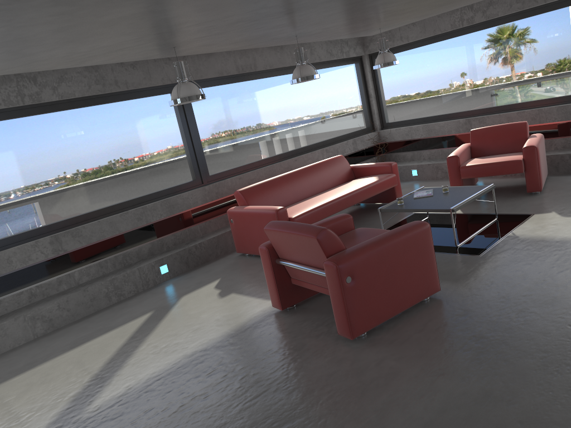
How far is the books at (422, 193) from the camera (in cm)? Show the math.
Edge pixels: (413, 194), (433, 192)
Real size ≈ 24.4 cm
Size in pixels = sqrt((433 - 413)^2 + (194 - 192)^2) = 20 px
Focal length ≈ 490 px
Depth = focal length * real size / size in pixels = 490 * 24.4 / 20 = 597.8 cm
